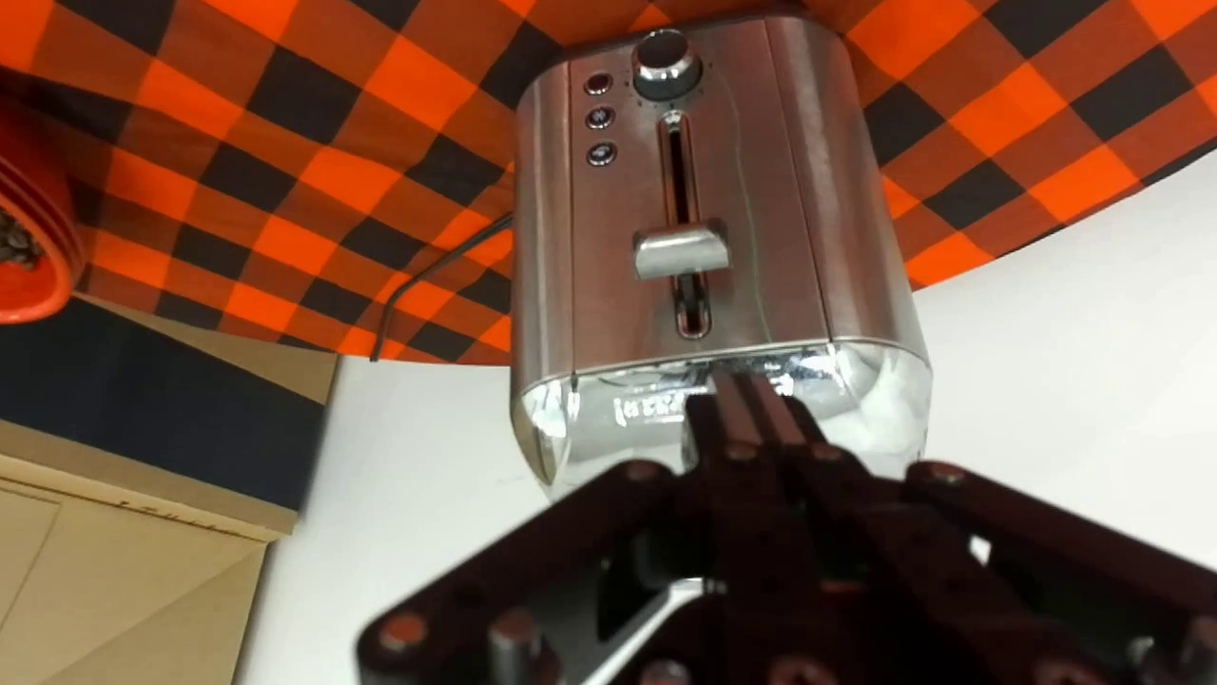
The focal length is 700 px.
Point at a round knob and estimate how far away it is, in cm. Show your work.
Position in the image: (666, 58)
Opposite edges: (633, 66), (701, 62)
Size in pixels = √((701 - 633)² + (66 - 62)²) = 68 px
Physical size ≈ 2.6 cm
Depth = focal length · physical size / size in pixels = 700 · 2.6 / 68 = 26.8 cm
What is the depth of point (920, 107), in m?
0.337
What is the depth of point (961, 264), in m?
0.438
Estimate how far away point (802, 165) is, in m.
0.244
